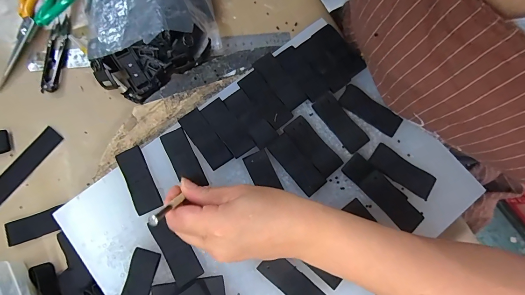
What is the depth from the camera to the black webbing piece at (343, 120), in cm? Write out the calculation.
Edges: (319, 98), (361, 148)
Real span across the line of sight ≈ 6.8 cm
Apparent span = √((361 − 319)² + (148 − 98)²) = 65 px
Focal length ≈ 290 px
Depth = focal length × real span / apparent span = 290 × 6.8 / 65 = 30.3 cm
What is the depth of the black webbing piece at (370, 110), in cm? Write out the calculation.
Edges: (343, 92), (398, 128)
Real span across the line of sight ≈ 7.0 cm
Apparent span = √((398 − 343)² + (128 − 92)²) = 66 px
Depth = focal length × real span / apparent span = 290 × 7.0 / 66 = 30.8 cm
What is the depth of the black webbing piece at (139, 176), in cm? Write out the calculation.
Edges: (125, 150), (151, 211)
Real span across the line of sight ≈ 6.7 cm
Apparent span = √((151 − 125)² + (211 − 150)²) = 66 px
Depth = focal length × real span / apparent span = 290 × 6.7 / 66 = 29.4 cm
